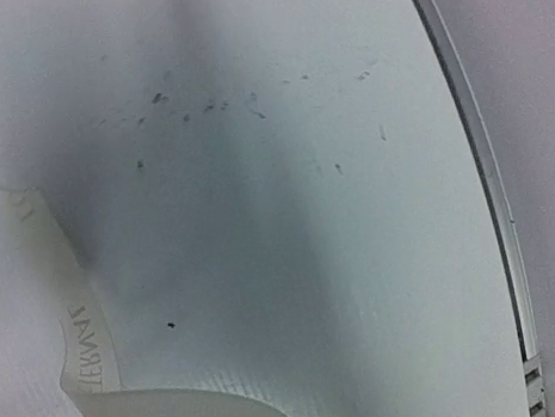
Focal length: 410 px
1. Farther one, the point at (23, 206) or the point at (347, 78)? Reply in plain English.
That's the point at (347, 78).
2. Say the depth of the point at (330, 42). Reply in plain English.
Estimated at 8.1 in.
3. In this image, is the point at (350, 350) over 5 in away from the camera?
Yes.
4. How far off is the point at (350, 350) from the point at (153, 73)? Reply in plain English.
approx 6.6 in
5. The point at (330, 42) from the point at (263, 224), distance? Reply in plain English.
Roughly 4.0 in in a straight line.
